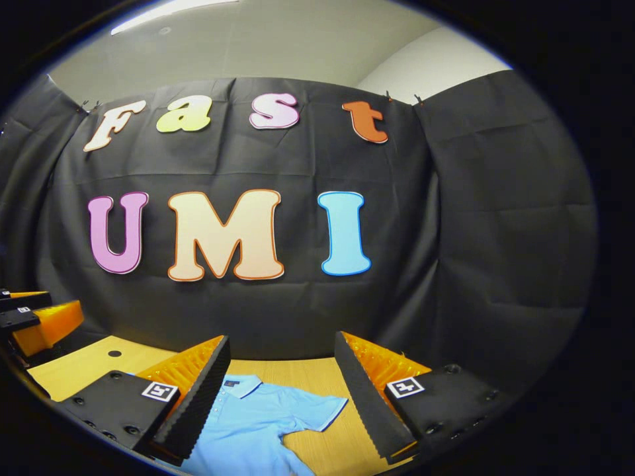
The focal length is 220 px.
**Question:** So which is further, the spot at (376, 132) or the spot at (122, 164)?
**Answer:** The spot at (376, 132) is further.

**Question:** Give me the range from the camera to the spot at (392, 224).
**Answer:** 744 mm, roughly.

**Question:** Which is the closer of the two, the spot at (265, 400) or the spot at (380, 253)?
**Answer:** the spot at (265, 400)

**Question:** Checking: how far is the spot at (354, 130) from my camera right now?
**Answer:** Estimated at 792 mm.

**Question:** How far does the camera sit from the spot at (305, 135)?
**Answer:** Close to 719 mm.

**Question:** What's the spatial distance between the spot at (392, 224) and the spot at (376, 132)?
**Answer:** roughly 492 mm

**Question:** How far from the spot at (305, 135) is the spot at (265, 400)?
**Answer:** They're about 961 mm apart.

